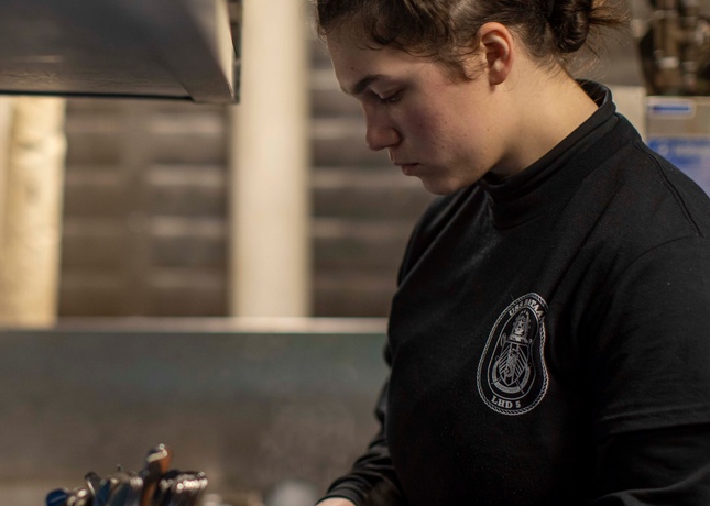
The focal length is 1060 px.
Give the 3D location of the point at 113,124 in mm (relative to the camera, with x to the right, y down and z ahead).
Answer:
(-1021, -543, 4469)

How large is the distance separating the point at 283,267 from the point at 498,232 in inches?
107

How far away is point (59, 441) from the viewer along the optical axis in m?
2.21

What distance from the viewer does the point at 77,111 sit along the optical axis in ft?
14.6

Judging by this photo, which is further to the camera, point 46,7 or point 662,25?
point 662,25

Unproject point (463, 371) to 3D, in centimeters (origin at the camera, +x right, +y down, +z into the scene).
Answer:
(11, 11, 102)

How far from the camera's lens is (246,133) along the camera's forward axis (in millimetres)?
3757

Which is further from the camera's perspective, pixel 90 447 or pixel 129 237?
pixel 129 237

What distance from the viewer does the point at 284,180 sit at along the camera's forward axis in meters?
3.81

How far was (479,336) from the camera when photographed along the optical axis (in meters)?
1.03

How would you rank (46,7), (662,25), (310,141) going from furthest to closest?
(310,141)
(662,25)
(46,7)

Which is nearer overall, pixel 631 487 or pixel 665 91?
pixel 631 487

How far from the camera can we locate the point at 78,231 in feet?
14.7

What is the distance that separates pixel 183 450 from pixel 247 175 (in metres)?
1.72

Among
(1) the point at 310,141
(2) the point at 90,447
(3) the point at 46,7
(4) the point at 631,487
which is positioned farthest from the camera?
(1) the point at 310,141

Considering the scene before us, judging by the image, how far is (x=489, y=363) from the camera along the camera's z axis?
100 cm

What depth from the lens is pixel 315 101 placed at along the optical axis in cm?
440

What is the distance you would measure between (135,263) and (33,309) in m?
1.28

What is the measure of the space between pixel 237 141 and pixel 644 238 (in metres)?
2.96

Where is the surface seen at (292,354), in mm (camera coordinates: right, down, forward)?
(-132, 215, 2220)

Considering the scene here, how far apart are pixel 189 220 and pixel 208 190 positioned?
15 cm

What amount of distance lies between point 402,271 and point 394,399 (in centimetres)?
22

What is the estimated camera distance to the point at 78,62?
939 mm
